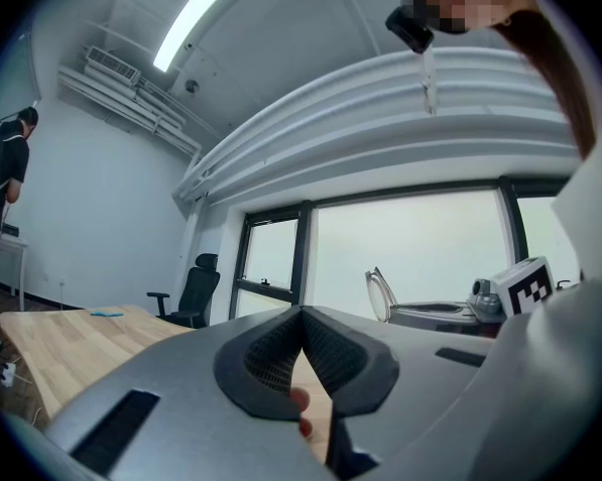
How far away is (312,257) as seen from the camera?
1.341m

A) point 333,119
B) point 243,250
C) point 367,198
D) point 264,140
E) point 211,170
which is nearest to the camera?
point 333,119

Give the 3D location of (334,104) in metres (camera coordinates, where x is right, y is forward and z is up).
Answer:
(0.209, 0.725, 0.829)

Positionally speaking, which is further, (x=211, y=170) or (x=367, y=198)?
(x=211, y=170)

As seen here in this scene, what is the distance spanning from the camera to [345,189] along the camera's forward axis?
1.151 metres

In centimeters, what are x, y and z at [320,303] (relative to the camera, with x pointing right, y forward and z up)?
(16.2, 123.3, -52.9)

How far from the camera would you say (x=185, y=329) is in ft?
1.932

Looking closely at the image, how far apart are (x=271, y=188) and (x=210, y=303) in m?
1.372

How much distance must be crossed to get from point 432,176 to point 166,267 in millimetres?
3171

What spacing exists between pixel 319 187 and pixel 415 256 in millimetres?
891

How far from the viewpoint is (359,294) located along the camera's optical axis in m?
1.094

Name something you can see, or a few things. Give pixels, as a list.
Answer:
- glasses (379, 292)

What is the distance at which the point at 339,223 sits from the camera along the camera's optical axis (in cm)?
130.3

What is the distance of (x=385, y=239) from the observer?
42.46 inches

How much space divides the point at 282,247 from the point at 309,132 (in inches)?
41.37

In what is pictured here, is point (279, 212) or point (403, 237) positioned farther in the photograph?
point (279, 212)

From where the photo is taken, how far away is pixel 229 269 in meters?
1.660

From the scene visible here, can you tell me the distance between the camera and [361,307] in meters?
1.066
